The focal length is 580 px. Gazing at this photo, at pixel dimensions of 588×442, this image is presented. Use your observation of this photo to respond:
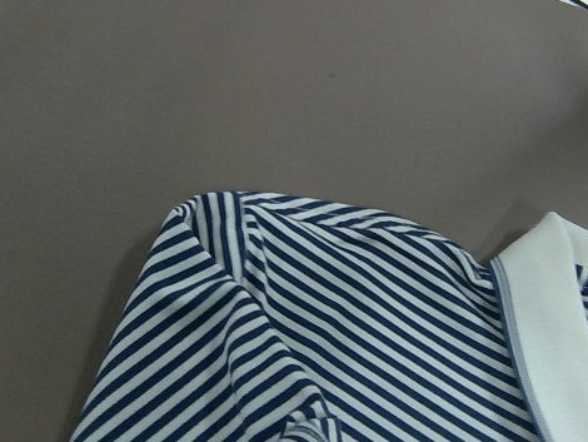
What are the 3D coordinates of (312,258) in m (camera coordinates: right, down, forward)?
(0.007, 0.015, 0.237)

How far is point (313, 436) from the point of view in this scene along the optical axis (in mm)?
177

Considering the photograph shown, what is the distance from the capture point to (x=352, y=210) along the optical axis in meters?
0.25

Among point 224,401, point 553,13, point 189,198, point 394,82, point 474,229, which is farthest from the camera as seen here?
point 553,13

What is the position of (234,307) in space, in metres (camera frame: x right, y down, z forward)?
(-0.021, 0.031, 0.207)

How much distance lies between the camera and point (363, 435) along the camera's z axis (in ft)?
0.70

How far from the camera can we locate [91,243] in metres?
0.23

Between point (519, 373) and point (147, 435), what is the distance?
0.14 meters

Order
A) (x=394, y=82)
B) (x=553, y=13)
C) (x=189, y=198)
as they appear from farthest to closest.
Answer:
(x=553, y=13) > (x=394, y=82) > (x=189, y=198)

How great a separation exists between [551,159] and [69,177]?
0.23 meters

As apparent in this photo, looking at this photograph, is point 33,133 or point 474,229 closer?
point 33,133

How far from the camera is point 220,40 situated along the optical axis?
278 millimetres

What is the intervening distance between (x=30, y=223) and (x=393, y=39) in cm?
19.5

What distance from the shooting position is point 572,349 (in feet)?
0.79

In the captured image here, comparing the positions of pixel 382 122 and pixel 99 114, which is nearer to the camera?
pixel 99 114

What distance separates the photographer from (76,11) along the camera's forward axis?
0.27 m

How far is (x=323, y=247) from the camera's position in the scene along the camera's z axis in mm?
238

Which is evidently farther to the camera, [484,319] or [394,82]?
[394,82]

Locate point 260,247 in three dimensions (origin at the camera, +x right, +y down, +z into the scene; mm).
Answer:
(-13, 10, 229)

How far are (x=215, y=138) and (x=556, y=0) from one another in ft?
0.74

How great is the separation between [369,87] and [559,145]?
0.10 meters

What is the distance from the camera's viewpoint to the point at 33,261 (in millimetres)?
219

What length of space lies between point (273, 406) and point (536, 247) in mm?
135
